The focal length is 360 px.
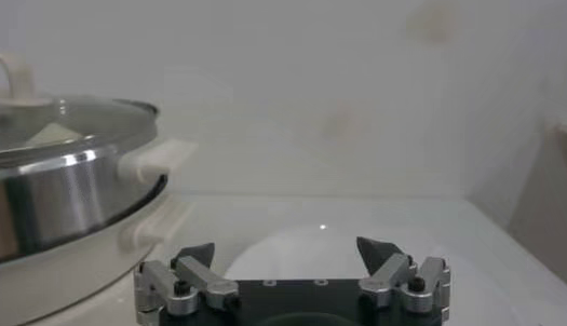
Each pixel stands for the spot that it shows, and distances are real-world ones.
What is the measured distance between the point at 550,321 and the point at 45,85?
0.839 metres

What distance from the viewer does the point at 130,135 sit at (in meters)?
0.297

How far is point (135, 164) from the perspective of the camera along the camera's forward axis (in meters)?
0.282

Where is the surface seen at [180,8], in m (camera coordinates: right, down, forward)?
(-0.176, -0.265, 0.601)

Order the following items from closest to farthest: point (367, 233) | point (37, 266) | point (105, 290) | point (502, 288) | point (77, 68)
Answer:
1. point (37, 266)
2. point (105, 290)
3. point (502, 288)
4. point (367, 233)
5. point (77, 68)

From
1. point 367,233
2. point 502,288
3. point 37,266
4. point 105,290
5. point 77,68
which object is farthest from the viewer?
point 77,68

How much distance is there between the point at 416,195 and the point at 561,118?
292 millimetres

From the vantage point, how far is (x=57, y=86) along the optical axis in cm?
64.3

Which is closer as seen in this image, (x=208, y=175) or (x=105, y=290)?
(x=105, y=290)

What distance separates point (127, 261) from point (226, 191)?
1.334 feet

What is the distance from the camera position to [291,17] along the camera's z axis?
609 millimetres

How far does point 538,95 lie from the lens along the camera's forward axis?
0.654m

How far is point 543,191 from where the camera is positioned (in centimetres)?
70.8

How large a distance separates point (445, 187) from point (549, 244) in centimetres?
25.9

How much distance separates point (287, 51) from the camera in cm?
62.5

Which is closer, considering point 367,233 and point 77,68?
point 367,233

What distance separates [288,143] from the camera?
0.676 metres

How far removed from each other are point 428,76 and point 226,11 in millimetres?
372

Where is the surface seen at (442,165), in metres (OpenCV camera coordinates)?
(0.304, 0.005, 0.691)

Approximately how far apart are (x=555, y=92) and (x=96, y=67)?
830mm

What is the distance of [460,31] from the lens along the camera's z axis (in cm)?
62.0

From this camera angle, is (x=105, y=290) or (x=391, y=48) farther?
(x=391, y=48)

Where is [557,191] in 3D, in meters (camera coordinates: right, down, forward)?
(0.536, 0.056, 0.708)
